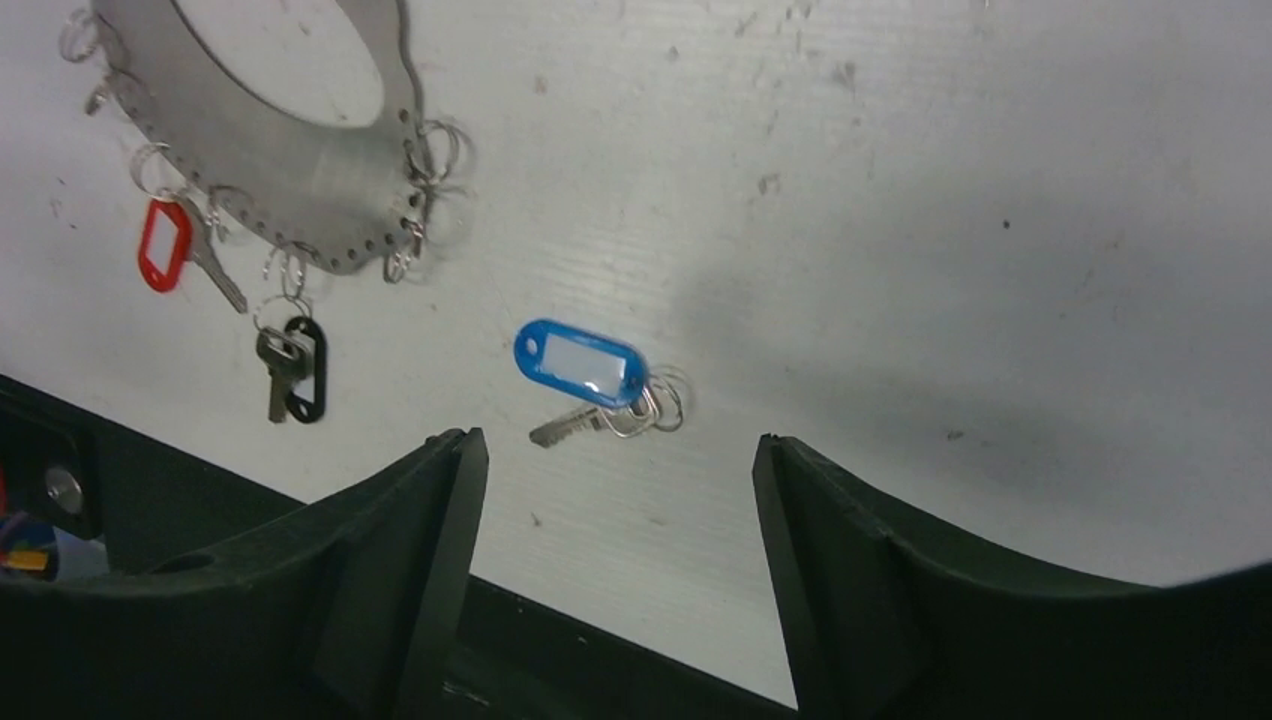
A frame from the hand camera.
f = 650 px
Set the gripper width for the blue-tagged key at (590, 366): how wide is it?
Answer:
Probably around 2.3 cm.
How far does the blue-tagged key at (590, 366) extend at its longest?
Answer:
Looks like 4.8 cm.
Check which of the red-tagged key at (165, 233) and the blue-tagged key at (590, 366) is farther from the camera.
Answer:
It would be the red-tagged key.
